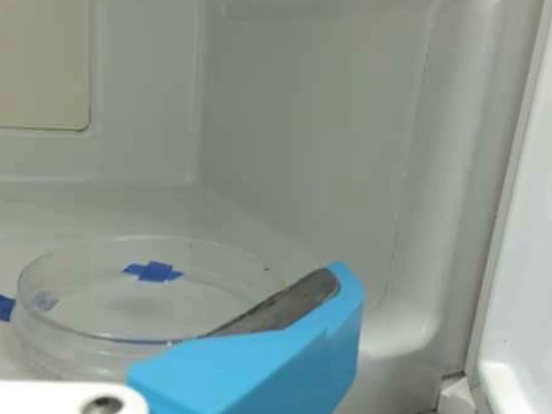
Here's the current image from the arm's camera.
What is the depth value of the point at (111, 62)? Roughly is fine.
The point at (111, 62) sits about 15 in away.
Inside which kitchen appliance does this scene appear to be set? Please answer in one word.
Microwave
What is the distance between the camera and the petri dish at pixel (125, 309)? Roughly is fine.
Depth: 8 in.
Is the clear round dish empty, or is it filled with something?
It appears empty.
Do you think the point at (58, 182) or the point at (526, 413) is closer to the camera?
The point at (526, 413) is the nearer one.
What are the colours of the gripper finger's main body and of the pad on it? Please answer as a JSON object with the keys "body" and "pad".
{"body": "blue", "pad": "grey"}
The point at (58, 182) and the petri dish at pixel (125, 309): distance? Roughly is fine.
I'd say 8 in.
